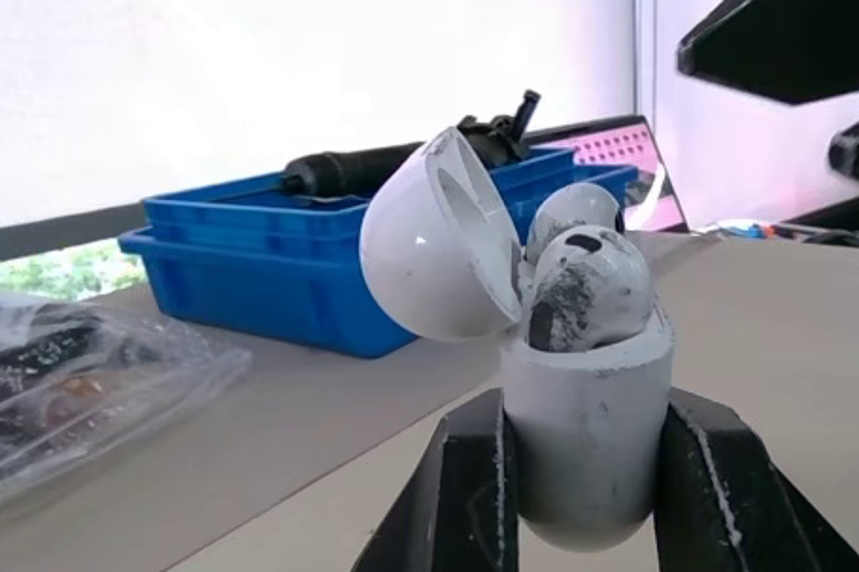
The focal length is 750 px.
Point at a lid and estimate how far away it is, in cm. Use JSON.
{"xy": [438, 248], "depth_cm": 7.3}
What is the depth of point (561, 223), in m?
0.100
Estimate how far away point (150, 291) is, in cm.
55.0
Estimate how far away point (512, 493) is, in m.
0.073
